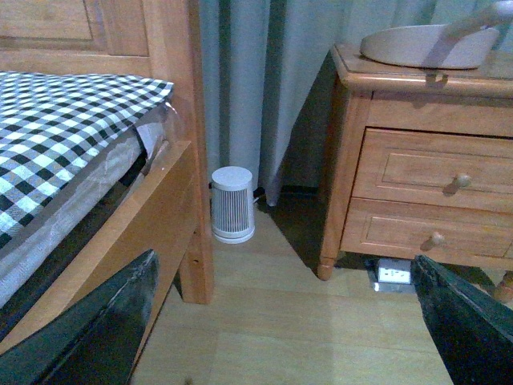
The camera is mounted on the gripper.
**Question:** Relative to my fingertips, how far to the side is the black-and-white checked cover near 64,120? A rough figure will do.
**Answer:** left 18 centimetres

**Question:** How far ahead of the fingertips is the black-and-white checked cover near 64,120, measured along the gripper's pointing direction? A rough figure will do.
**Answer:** 20 centimetres

